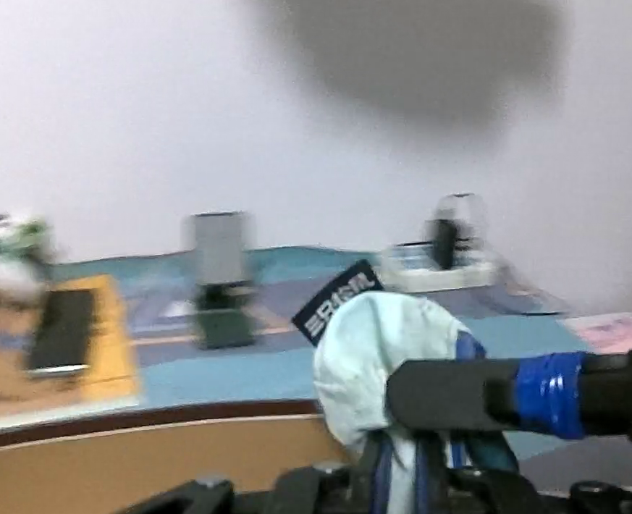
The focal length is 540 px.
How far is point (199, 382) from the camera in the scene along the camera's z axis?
1.661ft

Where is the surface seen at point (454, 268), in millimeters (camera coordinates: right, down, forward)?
(190, 16, 725)

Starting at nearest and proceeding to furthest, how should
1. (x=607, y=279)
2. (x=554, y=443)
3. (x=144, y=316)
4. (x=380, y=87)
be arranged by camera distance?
(x=554, y=443) → (x=144, y=316) → (x=380, y=87) → (x=607, y=279)

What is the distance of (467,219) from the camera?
31.93 inches

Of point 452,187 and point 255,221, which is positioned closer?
point 255,221

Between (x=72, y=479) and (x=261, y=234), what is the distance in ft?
1.498

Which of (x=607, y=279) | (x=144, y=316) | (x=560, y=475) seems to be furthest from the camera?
(x=607, y=279)

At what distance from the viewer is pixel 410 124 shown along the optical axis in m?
0.712

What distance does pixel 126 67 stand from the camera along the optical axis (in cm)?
56.4

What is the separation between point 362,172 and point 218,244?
0.238m

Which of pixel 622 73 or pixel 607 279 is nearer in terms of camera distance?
pixel 622 73

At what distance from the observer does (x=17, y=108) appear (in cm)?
53.5

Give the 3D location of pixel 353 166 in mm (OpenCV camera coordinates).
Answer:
(48, -121, 715)

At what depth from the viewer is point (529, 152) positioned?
0.796 m

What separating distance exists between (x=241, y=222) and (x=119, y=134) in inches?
7.26

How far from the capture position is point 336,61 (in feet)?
2.106

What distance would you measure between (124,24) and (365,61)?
30.1 cm

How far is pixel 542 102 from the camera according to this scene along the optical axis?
2.497 ft

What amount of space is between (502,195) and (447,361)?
2.496 feet

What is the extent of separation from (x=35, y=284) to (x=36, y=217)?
0.086 metres

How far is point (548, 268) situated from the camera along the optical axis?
0.925m

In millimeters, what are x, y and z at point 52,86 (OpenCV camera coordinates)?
(-306, -196, 541)

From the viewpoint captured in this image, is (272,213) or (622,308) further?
(622,308)
